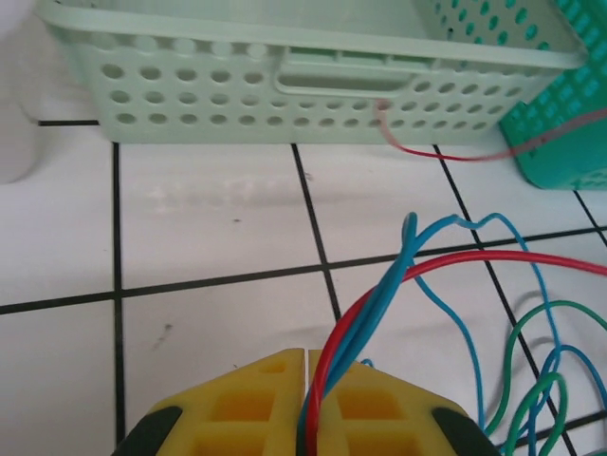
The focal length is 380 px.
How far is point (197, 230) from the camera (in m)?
0.189
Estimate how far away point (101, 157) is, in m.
0.196
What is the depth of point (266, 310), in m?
0.179
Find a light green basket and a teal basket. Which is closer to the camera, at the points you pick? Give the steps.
Light green basket: at (180, 70), depth ≈ 15.8 cm
Teal basket: at (572, 161), depth ≈ 22.1 cm
Depths: 15.8 < 22.1
Closer to the camera: light green basket
